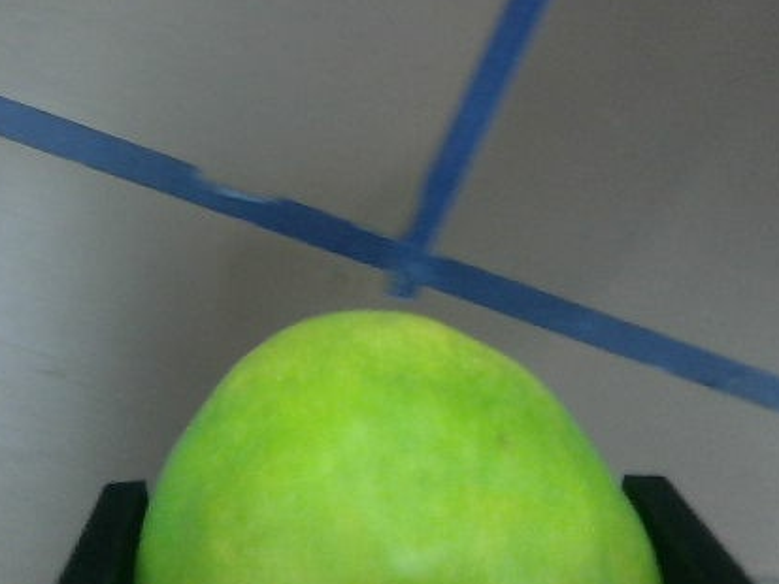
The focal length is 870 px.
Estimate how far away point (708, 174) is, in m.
0.24
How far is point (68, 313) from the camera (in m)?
0.24
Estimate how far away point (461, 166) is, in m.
0.23
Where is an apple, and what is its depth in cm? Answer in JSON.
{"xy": [376, 483], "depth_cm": 12.2}
